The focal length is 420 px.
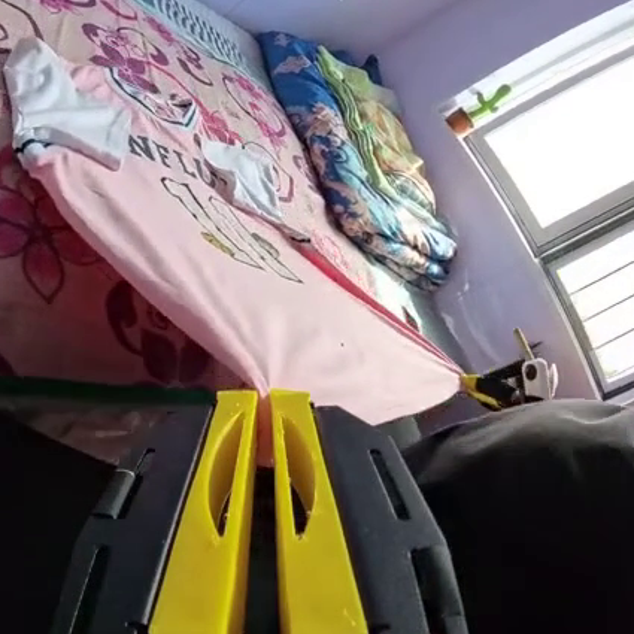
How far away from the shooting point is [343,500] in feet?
0.266

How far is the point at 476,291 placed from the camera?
5.877 ft

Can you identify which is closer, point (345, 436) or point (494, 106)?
point (345, 436)

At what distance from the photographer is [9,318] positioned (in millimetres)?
298

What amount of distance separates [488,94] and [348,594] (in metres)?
2.414

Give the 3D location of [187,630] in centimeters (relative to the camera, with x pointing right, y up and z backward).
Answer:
(-2.0, -5.0, -5.3)

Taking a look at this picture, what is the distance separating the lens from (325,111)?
1467mm

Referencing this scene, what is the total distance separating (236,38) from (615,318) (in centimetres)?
205.3

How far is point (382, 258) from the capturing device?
1.429m

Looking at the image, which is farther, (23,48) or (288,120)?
(288,120)

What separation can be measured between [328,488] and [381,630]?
33mm

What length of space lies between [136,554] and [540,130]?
227.9 cm

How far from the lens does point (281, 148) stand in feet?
3.933

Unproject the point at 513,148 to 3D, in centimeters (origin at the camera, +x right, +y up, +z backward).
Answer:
(94.3, 82.3, -186.2)

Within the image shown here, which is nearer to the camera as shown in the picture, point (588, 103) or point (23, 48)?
point (23, 48)

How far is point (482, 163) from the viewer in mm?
1911

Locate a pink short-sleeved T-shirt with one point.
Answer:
(248, 273)

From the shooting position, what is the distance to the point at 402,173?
1.539 metres
